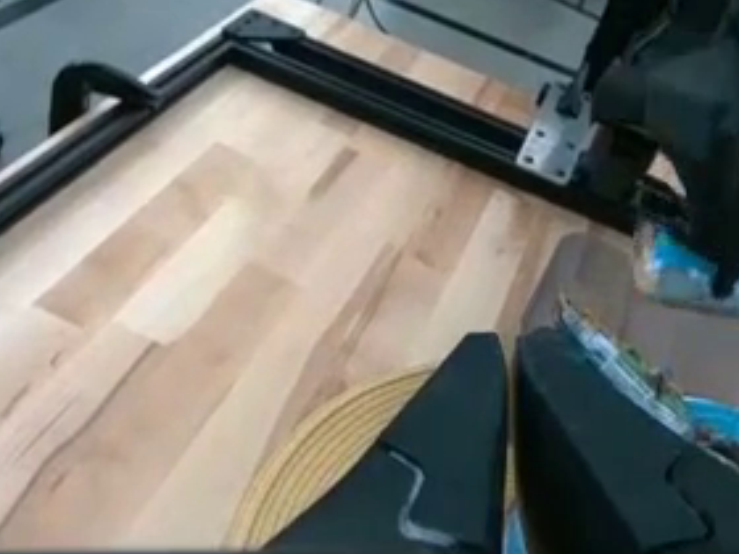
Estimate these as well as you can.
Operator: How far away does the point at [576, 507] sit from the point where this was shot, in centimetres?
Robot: Depth: 7.4 centimetres.
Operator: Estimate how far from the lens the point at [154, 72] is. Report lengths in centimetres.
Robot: I'd say 72.3 centimetres.
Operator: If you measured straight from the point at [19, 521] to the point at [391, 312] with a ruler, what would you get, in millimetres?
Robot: Close to 266 millimetres.
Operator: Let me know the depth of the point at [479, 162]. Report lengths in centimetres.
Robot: I'd say 75.7 centimetres.
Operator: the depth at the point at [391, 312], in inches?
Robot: About 23.6 inches.
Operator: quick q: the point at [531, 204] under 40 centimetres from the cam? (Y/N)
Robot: N.
